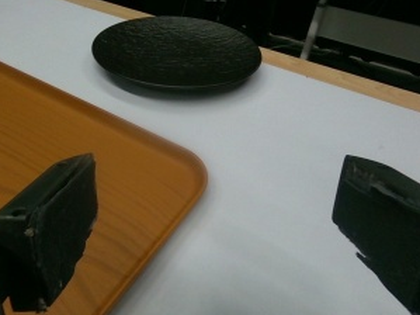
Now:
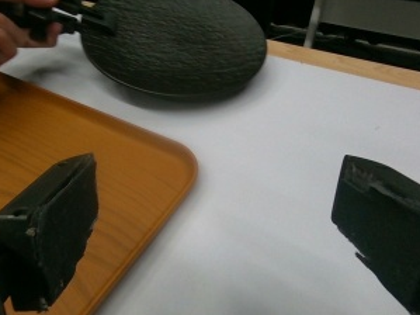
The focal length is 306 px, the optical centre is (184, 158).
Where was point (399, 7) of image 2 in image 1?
[394, 28]
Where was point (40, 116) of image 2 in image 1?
[44, 112]
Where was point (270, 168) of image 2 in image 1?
[277, 181]
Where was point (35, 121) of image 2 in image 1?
[39, 117]
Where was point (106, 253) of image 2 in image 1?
[112, 260]
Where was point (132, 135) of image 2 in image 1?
[140, 139]
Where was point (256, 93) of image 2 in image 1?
[263, 104]
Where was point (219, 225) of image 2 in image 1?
[227, 237]
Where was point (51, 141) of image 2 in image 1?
[55, 139]
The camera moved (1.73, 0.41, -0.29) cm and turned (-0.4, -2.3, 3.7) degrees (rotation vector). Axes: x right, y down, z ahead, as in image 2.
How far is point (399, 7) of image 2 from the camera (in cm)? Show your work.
In image 1: (394, 28)
Lens distortion: small
With the camera's turn undone = (394, 28) rotated by (0.4, 2.3, -3.7) degrees = (404, 8)
Disparity in x = 404 − 399 = 5 px, too small to triangulate
Depth by eye ≈ 114.3 cm
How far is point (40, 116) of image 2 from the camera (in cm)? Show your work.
In image 1: (44, 112)
Lens distortion: small
With the camera's turn undone = (44, 112) rotated by (0.4, 2.3, -3.7) degrees = (56, 119)
Disparity in x = 56 − 40 = 16 px
Pixels from centre = 56 − 184 = -128 px
Depth = (focal length × move right − pixels from centre × move ahead) / disparity = (306 × 1.73 − (-128) × (-0.29)) / 16 = (529.38 − 37.12) / 16 = 492.26 / 16 = 30.8 cm
